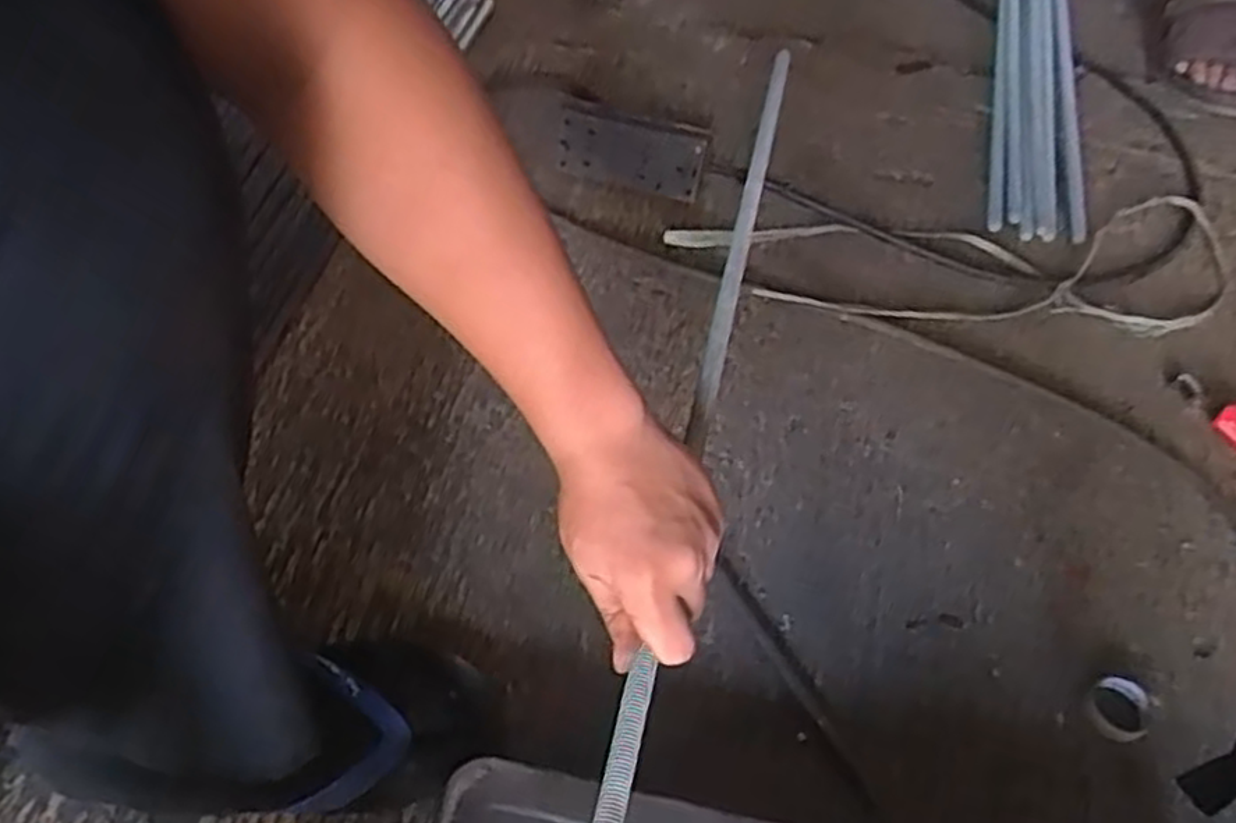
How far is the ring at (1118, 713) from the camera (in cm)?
63.0
